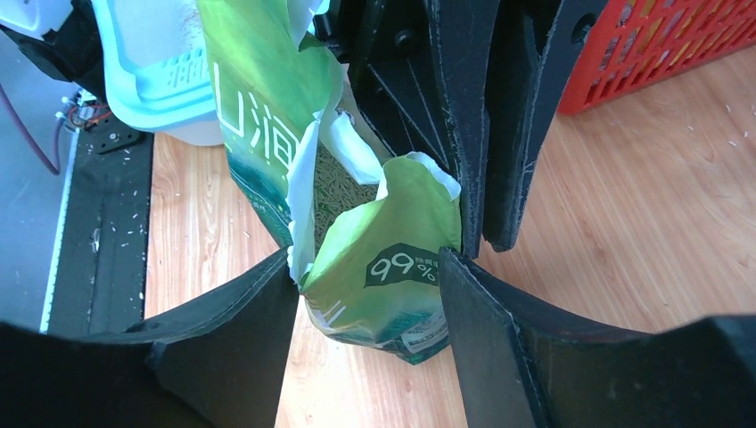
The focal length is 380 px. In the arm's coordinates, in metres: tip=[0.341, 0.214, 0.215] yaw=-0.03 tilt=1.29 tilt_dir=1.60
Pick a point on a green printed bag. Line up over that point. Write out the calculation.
Green printed bag: pixel (355, 205)
Where the gripper would land: (358, 258)
Gap right in the image ≈ 0.004 m
Gap up in the image ≈ 0.012 m
Image right, in the arm's axes = (cos(yaw), sin(yaw)) = (cos(-0.03), sin(-0.03)) = (1.000, -0.030)
Image up, in the arm's axes = (-sin(yaw), cos(yaw)) = (0.030, 1.000)
Move = gap right × image right + gap up × image up = 0.004 × (1.000, -0.030) + 0.012 × (0.030, 1.000) = (0.004, 0.012) m
Goal = tip + move = (0.341, 0.214) + (0.004, 0.012) = (0.345, 0.226) m
Distance to move = √(0.004² + 0.012²) = 0.013 m
Lined up before the move (within 0.02 m)? 0.013 < 0.02, so yes
